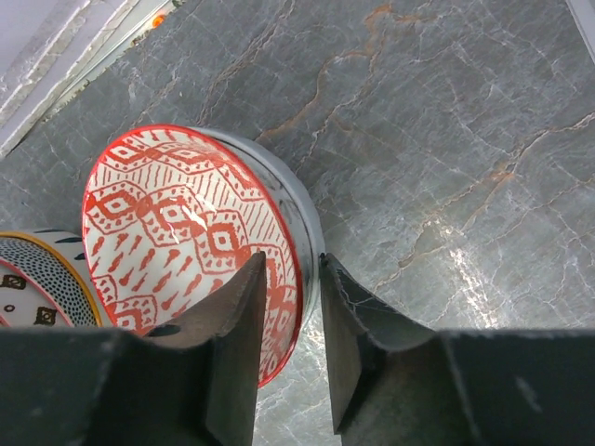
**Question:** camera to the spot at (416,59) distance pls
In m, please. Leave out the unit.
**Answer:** 0.181

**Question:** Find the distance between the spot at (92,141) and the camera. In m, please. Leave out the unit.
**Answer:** 0.242

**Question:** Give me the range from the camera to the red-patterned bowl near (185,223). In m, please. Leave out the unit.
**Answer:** 0.186

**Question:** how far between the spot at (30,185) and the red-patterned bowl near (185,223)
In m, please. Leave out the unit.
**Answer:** 0.162

